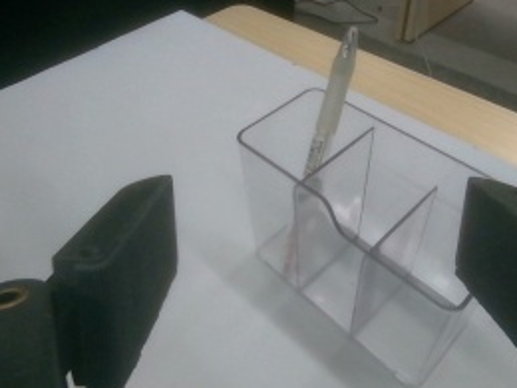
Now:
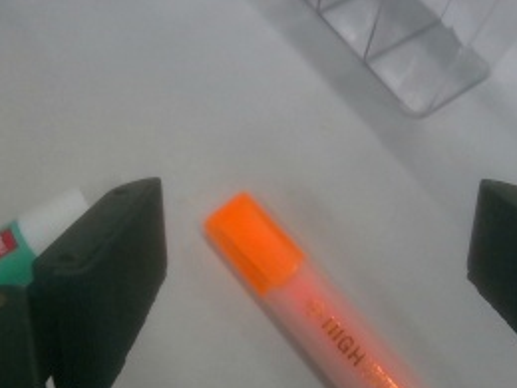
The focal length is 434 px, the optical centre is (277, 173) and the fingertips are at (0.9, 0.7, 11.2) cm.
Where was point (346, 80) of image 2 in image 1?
[340, 358]
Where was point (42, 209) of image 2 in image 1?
out of view
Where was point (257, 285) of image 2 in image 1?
out of view
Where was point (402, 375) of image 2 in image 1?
out of view
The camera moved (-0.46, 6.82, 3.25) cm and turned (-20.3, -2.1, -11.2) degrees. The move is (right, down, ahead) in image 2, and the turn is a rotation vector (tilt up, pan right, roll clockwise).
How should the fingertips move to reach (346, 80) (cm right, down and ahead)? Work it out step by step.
In image 1: (340, 358)
Lens distortion: small
Without the rotation = (340, 358) rotated by (20.3, 2.1, 11.2) degrees = (330, 205)
Disparity in y = 205 − 80 = 125 px
Pixels from centre = 205 − 173 = 32 px
Depth = (focal length × move down − pixels from centre × move ahead) / disparity = (434 × 6.82 − 32 × 3.25) / 125 = (2959.88 − 104) / 125 = 2855.88 / 125 = 22.8 cm
Right of the camera = (x − centre x) × depth / focal length = (346 − 277) × 22.8 / 434 = 3.6 cm
Down from the camera = (y − centre y) × depth / focal length = (80 − 173) × 22.8 / 434 = -4.9 cm
From the fingertips = (right, down, depth) − fingertips = (3.6, -4.9, 22.8) − (0.9, 0.7, 11.2) = (2.7, -5.6, 11.6) cm
Between the fingers? no
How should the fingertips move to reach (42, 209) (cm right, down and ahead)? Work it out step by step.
In image 1: out of view, so can't triangulate
Depth by eye ≈ 16.7 cm
Right of the camera = (x − centre x) × depth / focal length = (42 − 277) × 16.7 / 434 = -9.0 cm
Down from the camera = (y − centre y) × depth / focal length = (209 − 173) × 16.7 / 434 = 1.4 cm
From the fingertips = (right, down, depth) − fingertips = (-9.0, 1.4, 16.7) − (0.9, 0.7, 11.2) = (-9.9, 0.7, 5.5) cm
Between the fingers? no
